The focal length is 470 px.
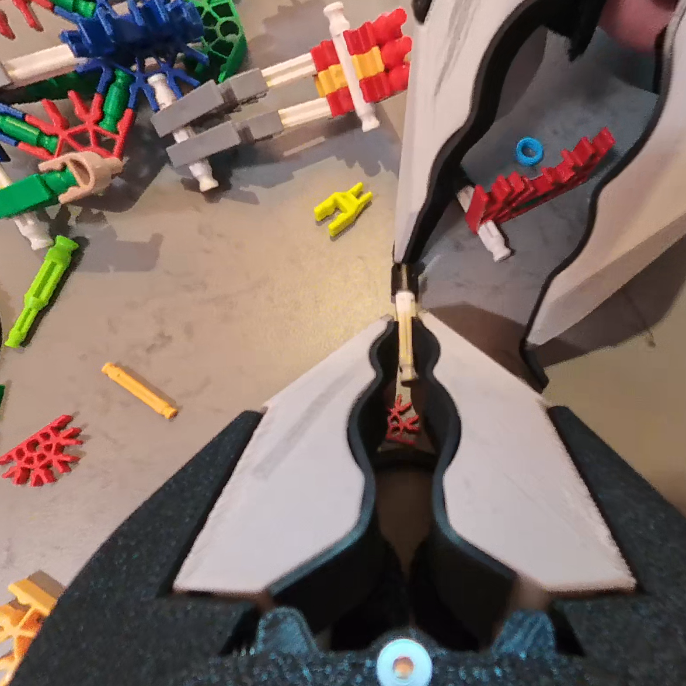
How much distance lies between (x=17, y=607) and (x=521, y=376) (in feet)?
0.533

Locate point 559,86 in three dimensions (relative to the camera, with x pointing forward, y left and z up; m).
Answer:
(0.171, -0.083, 0.095)

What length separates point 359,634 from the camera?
13.3 centimetres

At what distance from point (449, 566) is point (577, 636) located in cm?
2.0

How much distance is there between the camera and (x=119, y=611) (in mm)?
64

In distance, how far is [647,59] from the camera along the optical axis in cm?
17.0

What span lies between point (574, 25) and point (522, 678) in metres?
0.150

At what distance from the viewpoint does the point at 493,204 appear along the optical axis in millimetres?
148

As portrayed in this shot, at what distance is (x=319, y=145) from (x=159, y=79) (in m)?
0.050

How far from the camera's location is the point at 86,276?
6.58 inches

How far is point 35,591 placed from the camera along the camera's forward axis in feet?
0.465

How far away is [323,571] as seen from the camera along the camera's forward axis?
6.5 centimetres

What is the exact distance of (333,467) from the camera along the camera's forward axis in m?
0.082

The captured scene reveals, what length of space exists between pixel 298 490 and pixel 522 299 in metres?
0.109

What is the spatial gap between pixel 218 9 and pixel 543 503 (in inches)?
7.52

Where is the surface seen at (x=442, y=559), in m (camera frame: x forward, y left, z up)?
(0.069, -0.016, -0.034)

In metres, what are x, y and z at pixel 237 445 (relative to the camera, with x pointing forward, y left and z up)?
(0.089, 0.018, -0.019)

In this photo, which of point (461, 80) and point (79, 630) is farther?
point (461, 80)

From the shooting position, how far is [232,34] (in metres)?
0.182
